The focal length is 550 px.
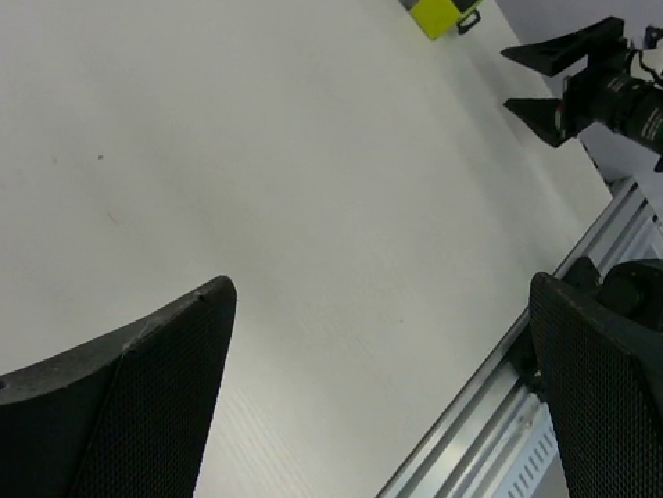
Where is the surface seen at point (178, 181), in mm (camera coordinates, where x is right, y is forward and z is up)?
(-119, 435, 54)

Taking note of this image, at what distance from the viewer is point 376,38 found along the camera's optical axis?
1.900ft

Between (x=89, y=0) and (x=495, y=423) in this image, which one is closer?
(x=89, y=0)

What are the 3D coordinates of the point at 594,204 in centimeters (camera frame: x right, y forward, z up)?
(36.1, 71.3, 6.1)

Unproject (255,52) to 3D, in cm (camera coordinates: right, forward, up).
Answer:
(-6.9, 49.8, 18.1)

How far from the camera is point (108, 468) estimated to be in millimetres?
89

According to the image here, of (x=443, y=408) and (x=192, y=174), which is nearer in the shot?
(x=192, y=174)

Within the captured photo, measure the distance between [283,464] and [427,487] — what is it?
142 mm

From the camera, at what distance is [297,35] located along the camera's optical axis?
52.5 centimetres

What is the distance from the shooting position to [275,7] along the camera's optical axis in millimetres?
520

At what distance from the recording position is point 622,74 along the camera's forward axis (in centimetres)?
52.0

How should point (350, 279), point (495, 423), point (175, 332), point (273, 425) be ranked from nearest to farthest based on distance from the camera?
point (175, 332) < point (273, 425) < point (350, 279) < point (495, 423)

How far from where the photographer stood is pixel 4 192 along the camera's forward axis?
37.6cm

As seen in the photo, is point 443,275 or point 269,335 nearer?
point 269,335

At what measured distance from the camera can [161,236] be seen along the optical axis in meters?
0.419

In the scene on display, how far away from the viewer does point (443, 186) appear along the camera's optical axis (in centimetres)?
57.7

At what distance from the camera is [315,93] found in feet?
1.705

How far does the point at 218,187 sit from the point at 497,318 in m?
0.321

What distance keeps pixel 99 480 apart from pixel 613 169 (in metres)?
0.858

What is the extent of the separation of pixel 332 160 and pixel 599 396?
1.419ft

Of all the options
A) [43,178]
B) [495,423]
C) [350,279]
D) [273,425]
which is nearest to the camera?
[43,178]

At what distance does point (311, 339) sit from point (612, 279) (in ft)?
1.014

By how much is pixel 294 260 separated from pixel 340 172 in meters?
0.101
